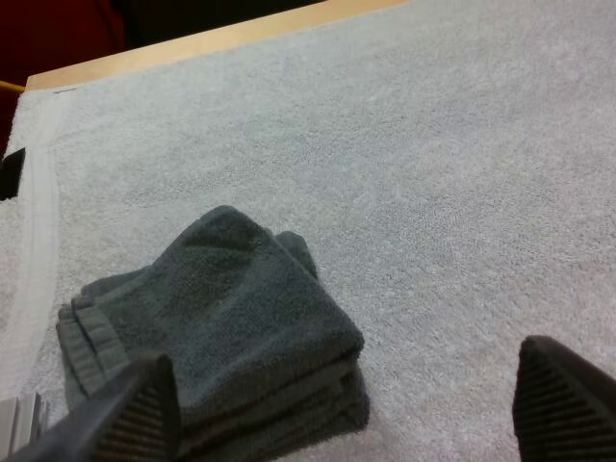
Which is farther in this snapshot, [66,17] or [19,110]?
[66,17]

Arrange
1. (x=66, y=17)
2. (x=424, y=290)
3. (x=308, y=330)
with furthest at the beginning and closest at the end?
(x=66, y=17)
(x=424, y=290)
(x=308, y=330)

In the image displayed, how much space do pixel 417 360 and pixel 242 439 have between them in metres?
0.12

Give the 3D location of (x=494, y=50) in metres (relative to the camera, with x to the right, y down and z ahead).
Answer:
(0.170, -0.187, 0.576)

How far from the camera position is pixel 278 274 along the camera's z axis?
352mm

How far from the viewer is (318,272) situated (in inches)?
16.81

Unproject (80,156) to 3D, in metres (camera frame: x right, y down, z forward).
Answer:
(-0.232, -0.083, 0.571)

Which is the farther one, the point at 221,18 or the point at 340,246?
the point at 221,18

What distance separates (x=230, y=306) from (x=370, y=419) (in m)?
0.11

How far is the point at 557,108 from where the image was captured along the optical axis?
19.82 inches

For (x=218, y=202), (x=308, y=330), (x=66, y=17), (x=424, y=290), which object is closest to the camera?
(x=308, y=330)

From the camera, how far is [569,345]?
1.172ft

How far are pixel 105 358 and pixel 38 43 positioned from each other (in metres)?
0.96

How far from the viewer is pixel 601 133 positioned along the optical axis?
1.560 ft

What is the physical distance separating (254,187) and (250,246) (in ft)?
0.43

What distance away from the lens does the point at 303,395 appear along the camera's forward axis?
31.2 centimetres

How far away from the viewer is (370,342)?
15.03 inches

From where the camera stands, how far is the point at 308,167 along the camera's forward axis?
50.8cm

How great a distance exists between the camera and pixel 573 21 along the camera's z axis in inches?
23.06

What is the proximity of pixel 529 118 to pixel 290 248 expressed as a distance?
0.791ft

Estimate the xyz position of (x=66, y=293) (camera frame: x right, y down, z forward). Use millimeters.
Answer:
(-195, 39, 455)

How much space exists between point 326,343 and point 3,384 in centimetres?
24.6

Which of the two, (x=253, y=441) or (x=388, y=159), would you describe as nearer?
(x=253, y=441)
